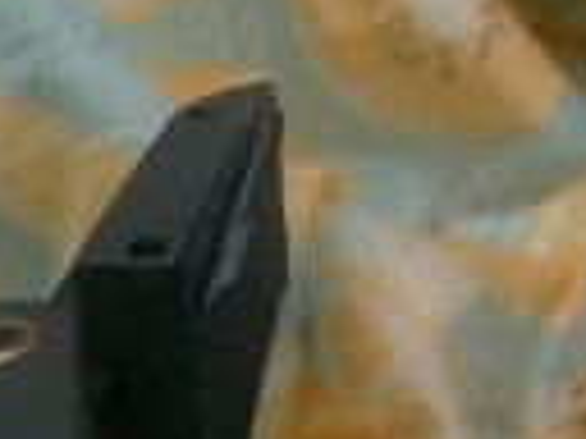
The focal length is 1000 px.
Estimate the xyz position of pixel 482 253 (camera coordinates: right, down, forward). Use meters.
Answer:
(0.028, 0.005, 0.146)

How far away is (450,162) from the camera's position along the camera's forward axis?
154 millimetres

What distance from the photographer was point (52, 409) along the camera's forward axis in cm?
6.4

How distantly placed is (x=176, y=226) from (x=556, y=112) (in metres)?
0.089

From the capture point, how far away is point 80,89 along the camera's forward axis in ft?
0.465

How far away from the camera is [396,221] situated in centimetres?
14.6

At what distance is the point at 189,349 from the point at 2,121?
82 mm

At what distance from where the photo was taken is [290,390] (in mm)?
129

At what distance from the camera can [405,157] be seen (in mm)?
155

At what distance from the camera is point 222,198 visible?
0.083 m

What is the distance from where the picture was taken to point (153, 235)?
0.249ft

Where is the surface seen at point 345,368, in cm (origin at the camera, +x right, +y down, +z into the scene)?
(0.7, 1.8, 12.9)

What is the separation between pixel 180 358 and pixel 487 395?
7.2cm

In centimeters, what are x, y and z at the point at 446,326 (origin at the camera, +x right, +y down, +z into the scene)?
(2.1, 1.5, 13.8)

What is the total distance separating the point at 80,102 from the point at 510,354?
69 mm

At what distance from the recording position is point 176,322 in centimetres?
7.4

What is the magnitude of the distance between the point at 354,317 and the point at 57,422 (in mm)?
69
